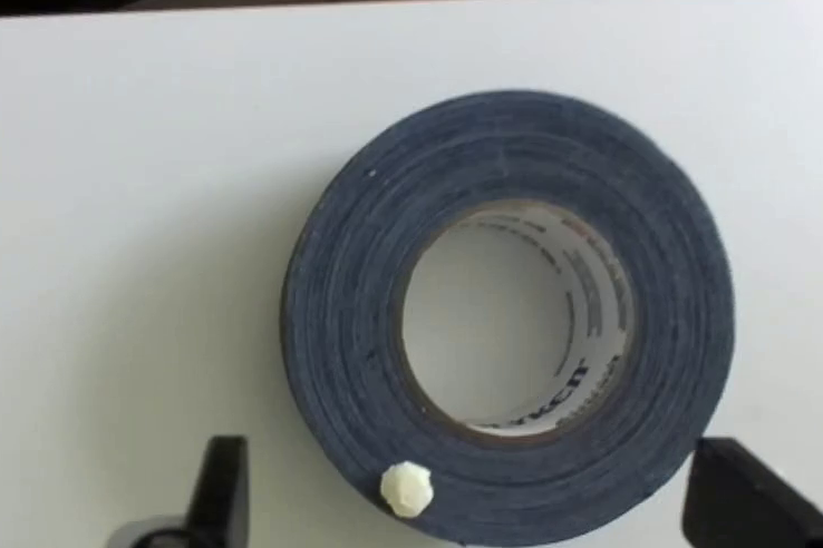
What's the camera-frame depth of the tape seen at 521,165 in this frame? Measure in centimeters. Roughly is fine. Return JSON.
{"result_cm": 27}
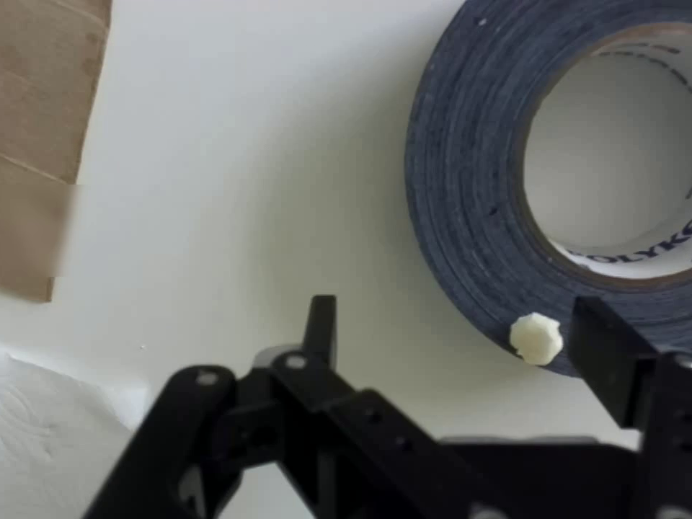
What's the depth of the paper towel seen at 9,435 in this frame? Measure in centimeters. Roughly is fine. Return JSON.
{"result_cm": 29}
